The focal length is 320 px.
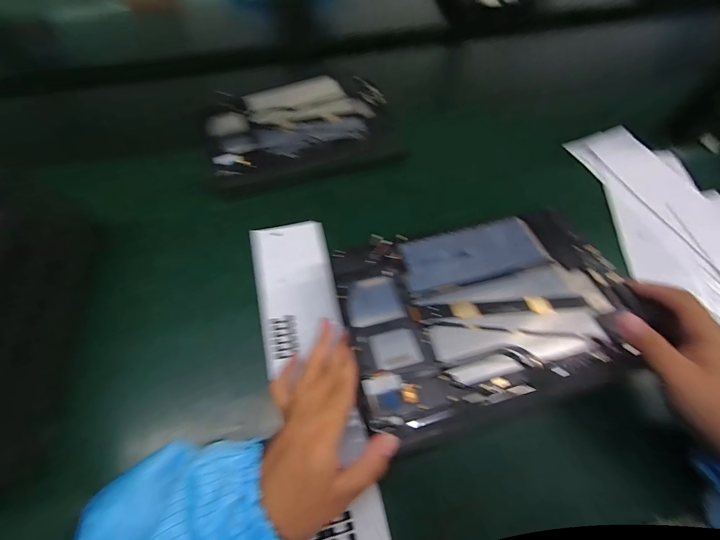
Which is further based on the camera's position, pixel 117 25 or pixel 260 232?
pixel 117 25

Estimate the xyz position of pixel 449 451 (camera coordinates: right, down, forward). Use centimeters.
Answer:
(9.3, 19.0, 33.4)

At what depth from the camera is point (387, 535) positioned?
0.786 feet

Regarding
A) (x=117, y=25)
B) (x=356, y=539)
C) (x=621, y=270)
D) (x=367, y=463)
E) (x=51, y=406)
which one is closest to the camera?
(x=367, y=463)

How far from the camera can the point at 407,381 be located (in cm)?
23.2

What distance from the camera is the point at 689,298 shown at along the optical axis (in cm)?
24.8

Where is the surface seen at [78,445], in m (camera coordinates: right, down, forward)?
(-0.246, 0.153, 0.278)

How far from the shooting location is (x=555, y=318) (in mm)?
265

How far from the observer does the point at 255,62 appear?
48.07 inches

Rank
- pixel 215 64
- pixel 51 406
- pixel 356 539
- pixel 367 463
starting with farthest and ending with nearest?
pixel 215 64 → pixel 51 406 → pixel 356 539 → pixel 367 463

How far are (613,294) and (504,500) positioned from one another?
8.59 inches

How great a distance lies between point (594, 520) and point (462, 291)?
22.4cm

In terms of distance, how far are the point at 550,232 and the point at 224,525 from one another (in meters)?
0.345

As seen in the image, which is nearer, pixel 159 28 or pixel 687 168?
pixel 687 168

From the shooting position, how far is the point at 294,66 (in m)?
1.192

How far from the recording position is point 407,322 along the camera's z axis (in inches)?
10.18

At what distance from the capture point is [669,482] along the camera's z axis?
0.809 feet

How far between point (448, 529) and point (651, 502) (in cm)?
17.0

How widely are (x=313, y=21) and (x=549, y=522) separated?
1.325 metres

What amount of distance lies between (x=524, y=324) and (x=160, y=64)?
1.552m

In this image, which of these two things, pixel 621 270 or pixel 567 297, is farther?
pixel 621 270

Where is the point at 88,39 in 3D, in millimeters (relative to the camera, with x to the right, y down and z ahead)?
(-943, -800, 1107)

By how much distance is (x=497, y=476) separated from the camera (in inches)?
12.41
